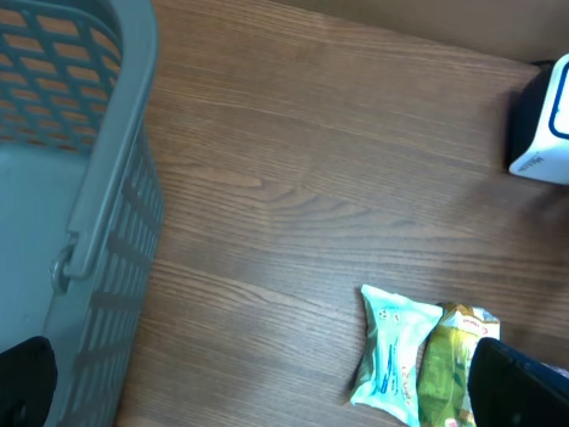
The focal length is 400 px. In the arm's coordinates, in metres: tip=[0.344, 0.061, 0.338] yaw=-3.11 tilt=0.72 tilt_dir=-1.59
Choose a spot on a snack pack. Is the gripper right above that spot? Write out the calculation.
Snack pack: at (404, 318)
Going straight down, the gripper lands at: (241, 335)
Error right in the picture ≈ 0.172 m
Error up in the picture ≈ 0.019 m
Picture right, in the arm's axes = (cos(yaw), sin(yaw)) = (cos(-3.11), sin(-3.11)) = (-1.000, -0.032)
Picture up, in the arm's axes = (-sin(yaw), cos(yaw)) = (0.032, -1.000)
Move = error right × picture right + error up × picture up = 0.172 × (-1.000, -0.032) + 0.019 × (0.032, -1.000) = (-0.171, -0.025) m
New position = tip + move = (0.344, 0.061) + (-0.171, -0.025) = (0.173, 0.036) m
Distance to move = √((-0.171)² + (-0.025)²) = 0.173 m
Lined up (within 0.02 m)? 0.173 ≥ 0.02, so no
